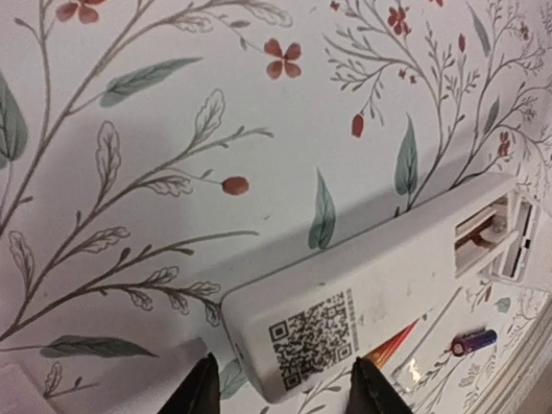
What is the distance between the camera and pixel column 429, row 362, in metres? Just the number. 0.169
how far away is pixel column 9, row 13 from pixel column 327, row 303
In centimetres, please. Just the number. 12.0
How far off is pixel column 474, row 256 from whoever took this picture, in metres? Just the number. 0.142
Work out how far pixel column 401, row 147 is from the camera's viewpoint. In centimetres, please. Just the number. 13.3
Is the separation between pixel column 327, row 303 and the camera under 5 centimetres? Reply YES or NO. NO
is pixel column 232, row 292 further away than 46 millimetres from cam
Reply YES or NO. YES
